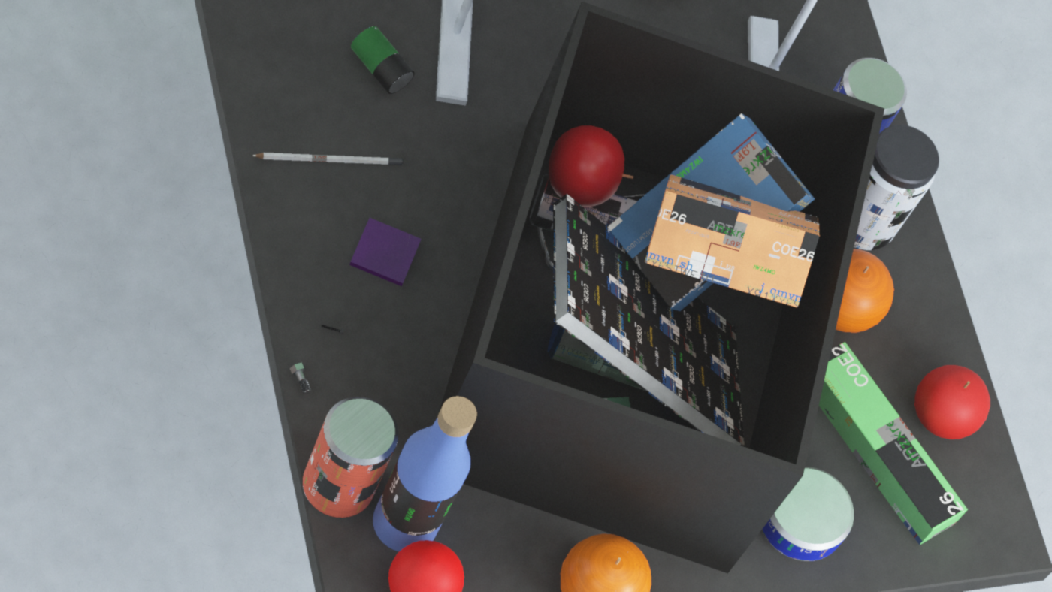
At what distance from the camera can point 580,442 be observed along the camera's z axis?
96.06 inches

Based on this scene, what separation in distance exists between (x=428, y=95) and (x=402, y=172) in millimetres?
95

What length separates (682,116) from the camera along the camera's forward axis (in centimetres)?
267.2

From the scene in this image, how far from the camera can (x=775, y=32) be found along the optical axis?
2873mm

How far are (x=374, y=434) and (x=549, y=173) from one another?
344mm

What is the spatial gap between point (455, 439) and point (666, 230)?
0.279 meters

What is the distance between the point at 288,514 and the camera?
10.669 ft

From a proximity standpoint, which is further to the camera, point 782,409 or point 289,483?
point 289,483

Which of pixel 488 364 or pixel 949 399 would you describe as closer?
pixel 488 364

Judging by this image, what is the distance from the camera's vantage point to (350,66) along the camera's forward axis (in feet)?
9.010

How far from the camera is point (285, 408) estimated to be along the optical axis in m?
2.555

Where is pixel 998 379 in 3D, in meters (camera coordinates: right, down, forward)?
(0.605, 0.107, 3.572)

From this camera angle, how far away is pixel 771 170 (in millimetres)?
2526

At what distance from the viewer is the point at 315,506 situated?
8.225ft

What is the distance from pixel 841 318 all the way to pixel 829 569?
0.248m

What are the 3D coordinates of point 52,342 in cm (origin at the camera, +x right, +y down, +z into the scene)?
(-55.8, 5.4, 328.6)

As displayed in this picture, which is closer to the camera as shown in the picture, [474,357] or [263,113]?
[474,357]
